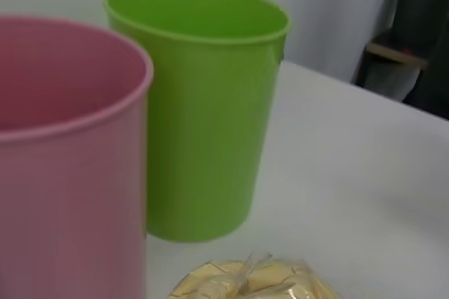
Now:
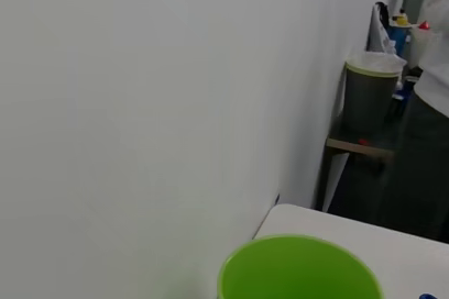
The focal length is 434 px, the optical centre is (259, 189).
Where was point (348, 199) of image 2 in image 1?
hidden
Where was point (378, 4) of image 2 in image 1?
out of view
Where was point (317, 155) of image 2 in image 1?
[350, 52]
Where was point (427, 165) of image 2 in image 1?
out of view
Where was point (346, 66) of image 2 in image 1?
out of view
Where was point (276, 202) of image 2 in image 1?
hidden
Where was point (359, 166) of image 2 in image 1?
hidden
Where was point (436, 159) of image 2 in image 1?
out of view
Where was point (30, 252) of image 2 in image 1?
out of view
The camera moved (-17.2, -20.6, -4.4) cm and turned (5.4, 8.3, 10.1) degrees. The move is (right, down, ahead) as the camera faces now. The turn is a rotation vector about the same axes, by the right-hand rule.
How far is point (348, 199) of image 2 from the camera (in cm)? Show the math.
Same point in image 1: hidden, so can't triangulate
Depth ≈ 257.5 cm
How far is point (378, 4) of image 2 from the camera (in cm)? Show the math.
Same point in image 1: out of view, so can't triangulate
Depth ≈ 211.1 cm
